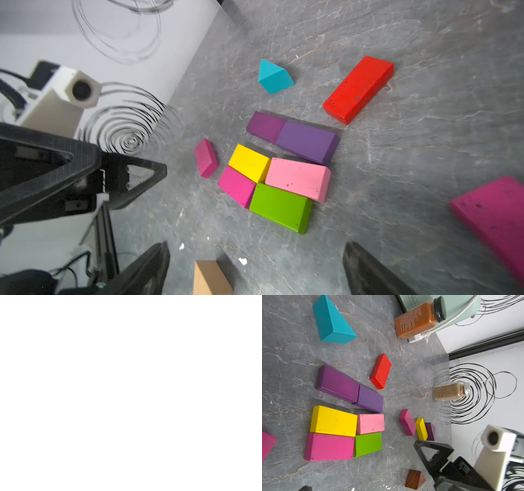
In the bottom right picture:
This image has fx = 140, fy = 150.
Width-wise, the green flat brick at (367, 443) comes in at 0.029 m.
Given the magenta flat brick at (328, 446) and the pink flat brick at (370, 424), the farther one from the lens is the pink flat brick.
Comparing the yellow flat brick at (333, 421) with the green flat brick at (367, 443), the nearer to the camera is the yellow flat brick.
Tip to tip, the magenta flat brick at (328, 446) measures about 0.062 m.
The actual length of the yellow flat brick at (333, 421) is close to 0.061 m.
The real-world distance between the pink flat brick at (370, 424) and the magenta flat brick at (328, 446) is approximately 0.078 m.
